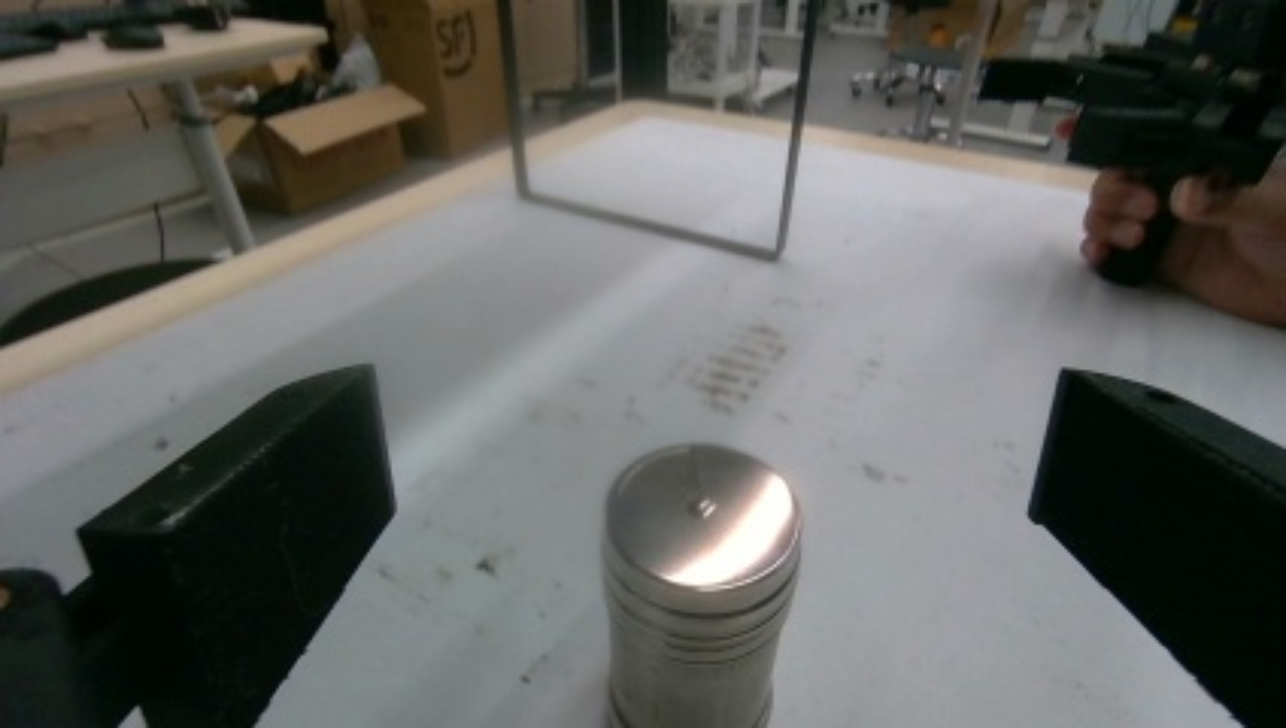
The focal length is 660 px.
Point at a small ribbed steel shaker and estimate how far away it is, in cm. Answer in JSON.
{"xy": [699, 583], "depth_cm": 11.7}
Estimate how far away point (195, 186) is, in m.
1.551
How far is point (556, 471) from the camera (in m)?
0.249
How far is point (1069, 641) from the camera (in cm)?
19.3
